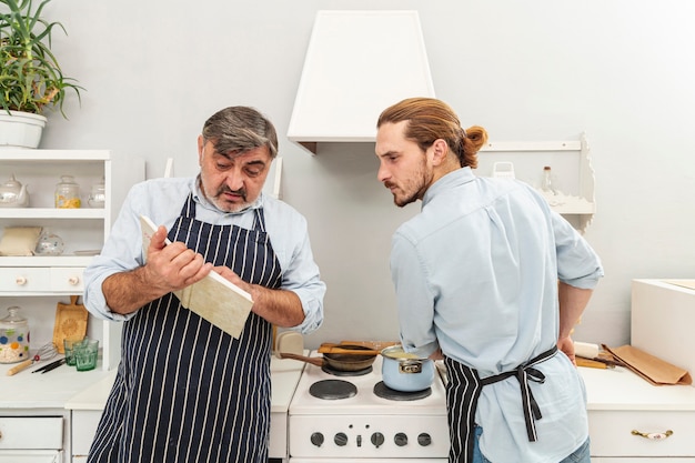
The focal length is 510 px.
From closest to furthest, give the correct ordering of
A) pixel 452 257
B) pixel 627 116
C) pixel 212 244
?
1. pixel 452 257
2. pixel 212 244
3. pixel 627 116

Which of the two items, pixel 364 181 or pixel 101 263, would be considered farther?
pixel 364 181

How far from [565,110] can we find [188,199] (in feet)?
5.45

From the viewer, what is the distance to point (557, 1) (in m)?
2.23

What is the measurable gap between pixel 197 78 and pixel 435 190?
1.43 m

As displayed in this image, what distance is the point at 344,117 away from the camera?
5.92 feet

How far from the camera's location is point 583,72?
2236 mm

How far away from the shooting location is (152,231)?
1.16 m

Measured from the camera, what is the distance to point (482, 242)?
1.21 metres

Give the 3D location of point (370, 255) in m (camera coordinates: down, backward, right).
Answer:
(0.11, -2.29, 0.10)

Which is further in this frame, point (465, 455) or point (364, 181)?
point (364, 181)

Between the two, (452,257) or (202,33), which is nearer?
(452,257)

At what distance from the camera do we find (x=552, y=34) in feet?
7.33

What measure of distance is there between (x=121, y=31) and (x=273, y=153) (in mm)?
1326

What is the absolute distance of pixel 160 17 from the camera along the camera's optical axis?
2281 mm

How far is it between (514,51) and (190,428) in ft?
6.41

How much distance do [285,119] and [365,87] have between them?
54 cm

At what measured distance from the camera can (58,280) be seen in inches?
77.0

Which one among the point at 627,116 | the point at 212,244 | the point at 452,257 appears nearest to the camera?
the point at 452,257

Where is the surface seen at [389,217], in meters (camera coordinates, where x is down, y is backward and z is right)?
(-0.06, -2.28, 0.19)

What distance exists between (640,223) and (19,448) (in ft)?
8.28

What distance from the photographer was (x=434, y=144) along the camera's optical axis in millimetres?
1334

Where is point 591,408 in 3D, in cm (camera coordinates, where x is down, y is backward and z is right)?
(55, -160, 76)
